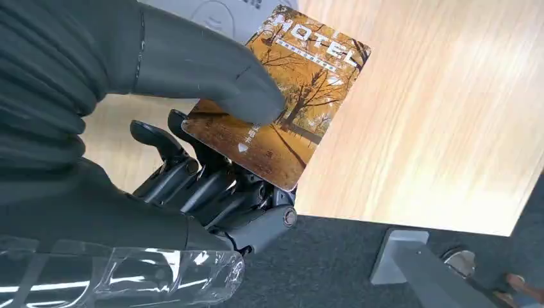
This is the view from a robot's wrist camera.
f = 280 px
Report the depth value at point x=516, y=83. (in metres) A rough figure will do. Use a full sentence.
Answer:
From the look of it, point x=516, y=83 is 0.32 m from the camera.
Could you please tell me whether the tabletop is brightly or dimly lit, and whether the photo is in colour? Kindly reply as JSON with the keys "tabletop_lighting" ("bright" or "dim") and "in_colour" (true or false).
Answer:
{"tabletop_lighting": "bright", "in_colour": true}
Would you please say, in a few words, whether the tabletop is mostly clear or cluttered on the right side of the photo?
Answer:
Mostly clear
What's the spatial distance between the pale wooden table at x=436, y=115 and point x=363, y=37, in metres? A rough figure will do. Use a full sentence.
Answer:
Taking depth into account, the pale wooden table at x=436, y=115 and point x=363, y=37 are 0.12 m apart.
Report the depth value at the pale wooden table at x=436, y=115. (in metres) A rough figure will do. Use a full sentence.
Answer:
The camera is separated from the pale wooden table at x=436, y=115 by 0.29 m.
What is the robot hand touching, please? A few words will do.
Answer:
An orange card with tree pictures
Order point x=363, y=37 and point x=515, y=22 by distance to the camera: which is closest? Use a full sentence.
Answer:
In the comparison between point x=363, y=37 and point x=515, y=22, the closer to the camera is point x=363, y=37.
